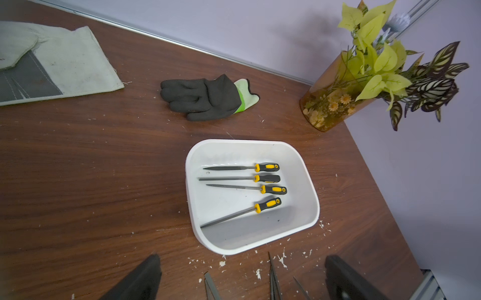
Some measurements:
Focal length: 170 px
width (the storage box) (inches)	6.3
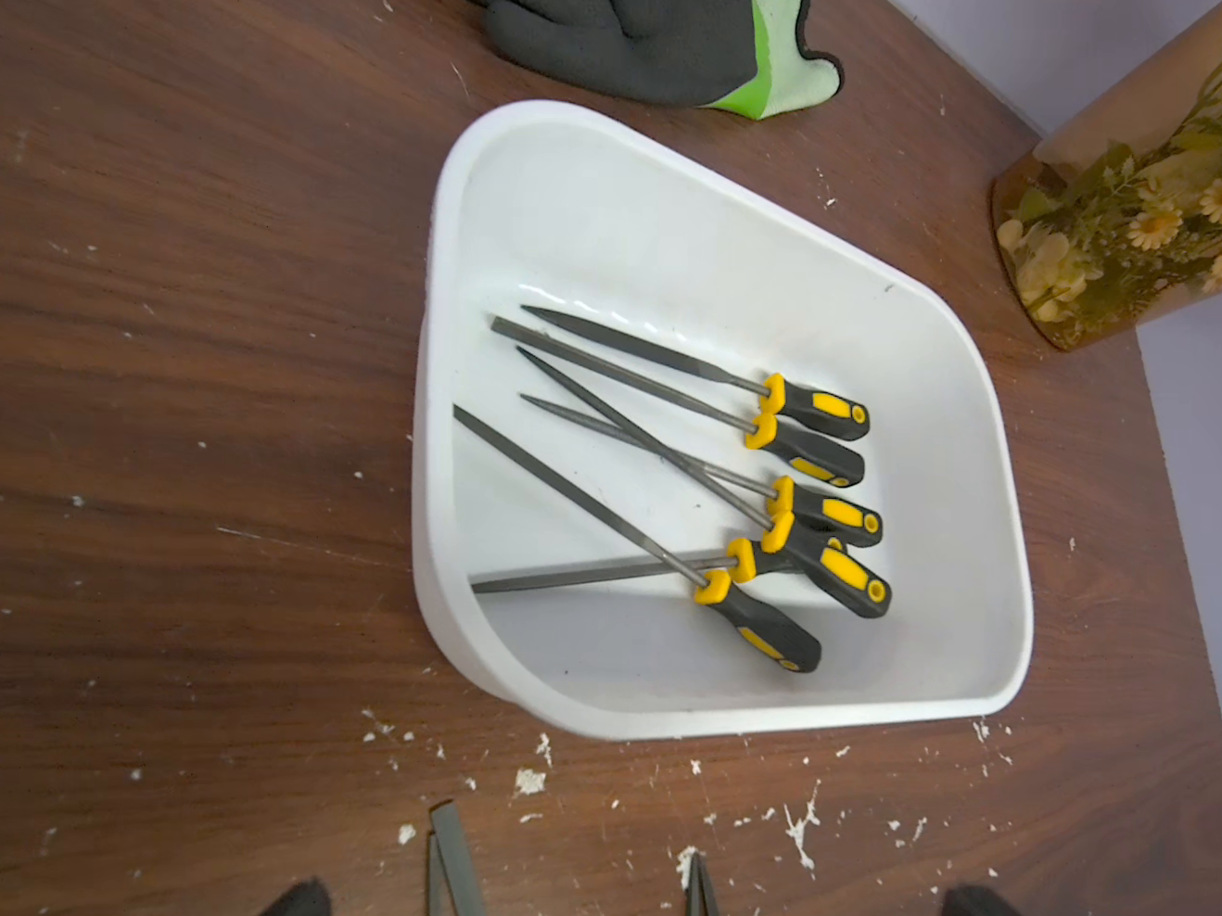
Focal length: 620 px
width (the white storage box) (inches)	6.4
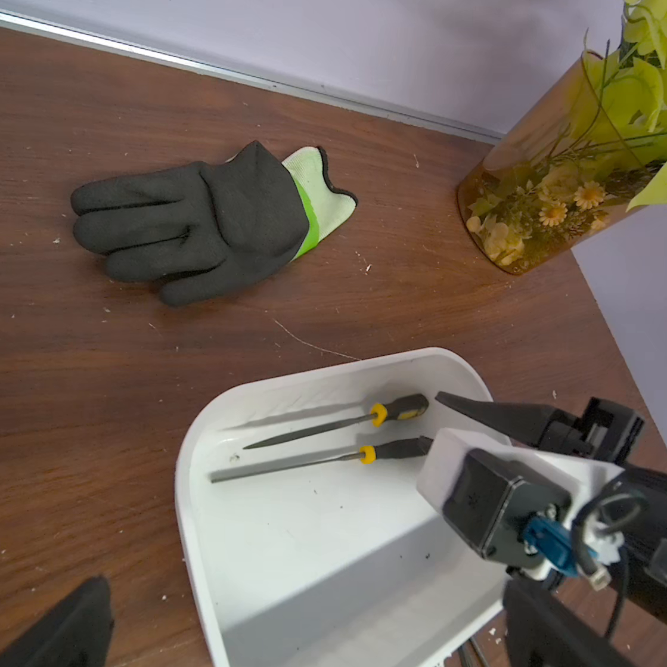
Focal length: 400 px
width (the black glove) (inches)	4.1
